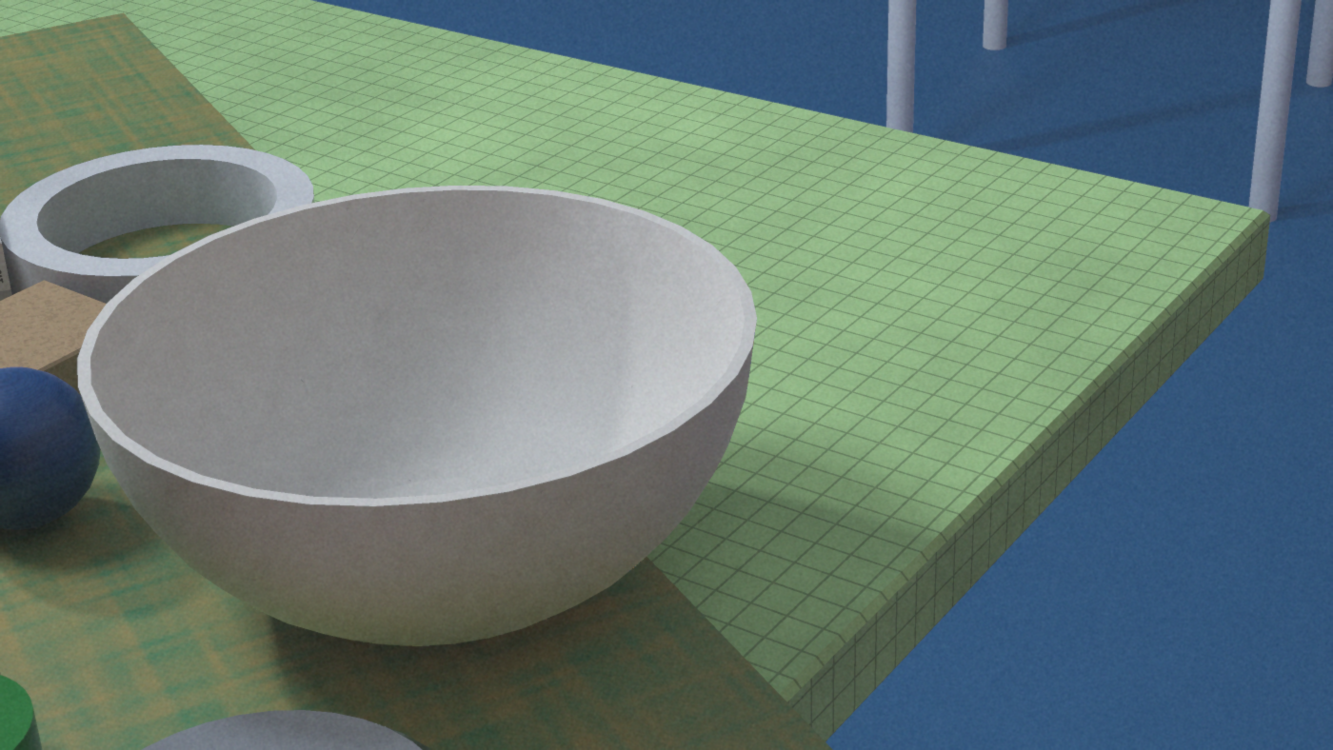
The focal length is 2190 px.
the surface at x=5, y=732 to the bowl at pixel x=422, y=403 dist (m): 0.274
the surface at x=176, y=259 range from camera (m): 0.569
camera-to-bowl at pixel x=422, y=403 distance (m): 0.605
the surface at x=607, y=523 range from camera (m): 0.485
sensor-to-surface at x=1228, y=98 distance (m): 2.472
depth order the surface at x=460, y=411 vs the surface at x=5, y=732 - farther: surface at x=460, y=411
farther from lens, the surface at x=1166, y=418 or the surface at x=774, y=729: surface at x=1166, y=418
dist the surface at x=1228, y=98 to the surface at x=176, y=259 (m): 2.069
